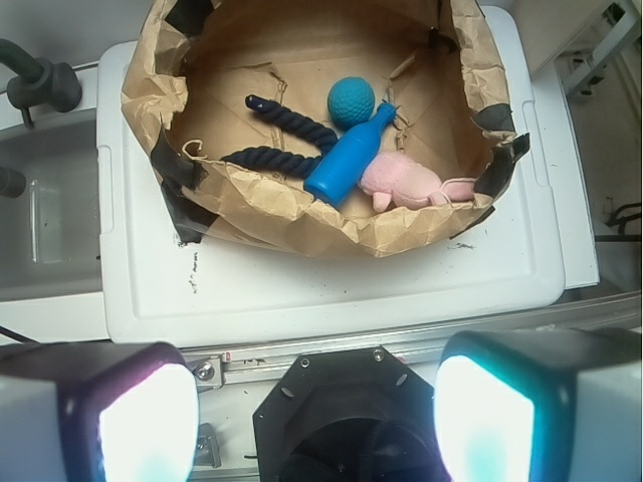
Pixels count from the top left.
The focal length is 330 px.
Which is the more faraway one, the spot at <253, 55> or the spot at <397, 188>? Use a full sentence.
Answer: Of the spot at <253, 55> and the spot at <397, 188>, the camera is farther from the spot at <253, 55>.
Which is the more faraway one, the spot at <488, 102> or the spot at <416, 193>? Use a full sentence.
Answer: Of the spot at <488, 102> and the spot at <416, 193>, the camera is farther from the spot at <416, 193>.
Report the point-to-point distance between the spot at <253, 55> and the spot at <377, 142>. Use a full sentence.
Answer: The real-world distance between the spot at <253, 55> and the spot at <377, 142> is approximately 0.144m.
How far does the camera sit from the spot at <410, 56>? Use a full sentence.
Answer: The spot at <410, 56> has a depth from the camera of 0.301m.
